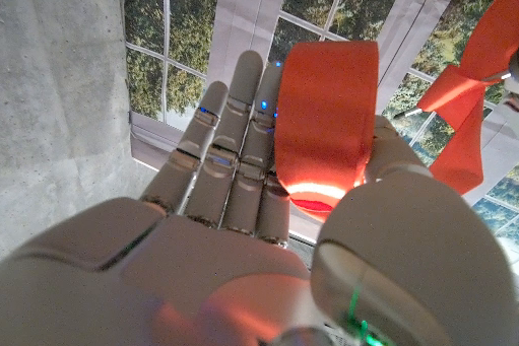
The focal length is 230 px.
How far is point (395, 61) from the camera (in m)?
0.54
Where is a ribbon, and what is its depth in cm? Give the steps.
Position in the image: (326, 108)
Opposite edges: (276, 124), (373, 133)
Apparent size = √((373 − 276)² + (133 − 124)²) = 97 px
Physical size ≈ 4.1 cm
Depth = focal length × physical size / apparent size = 230 × 4.1 / 97 = 9.7 cm
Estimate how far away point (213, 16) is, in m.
0.57
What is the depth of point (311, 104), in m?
0.10
